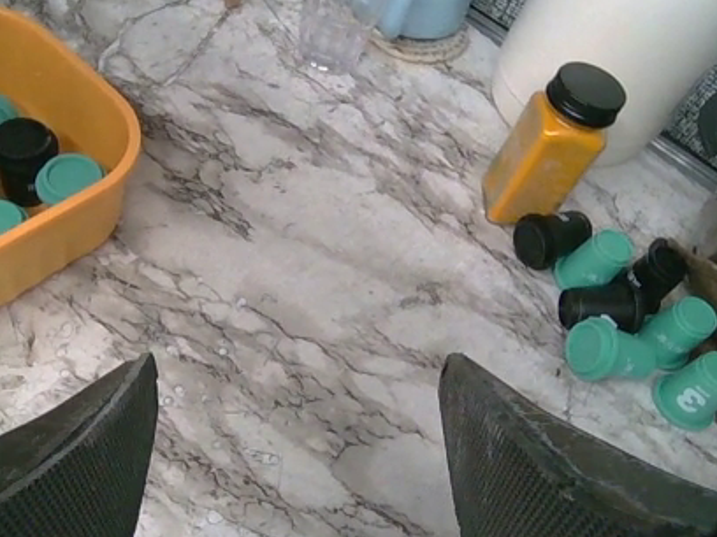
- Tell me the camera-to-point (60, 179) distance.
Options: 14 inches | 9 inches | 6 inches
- 14 inches
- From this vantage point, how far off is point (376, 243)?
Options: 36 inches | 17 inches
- 17 inches
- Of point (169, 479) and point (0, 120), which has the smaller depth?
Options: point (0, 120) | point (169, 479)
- point (169, 479)
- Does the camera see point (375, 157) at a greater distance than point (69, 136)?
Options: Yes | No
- Yes
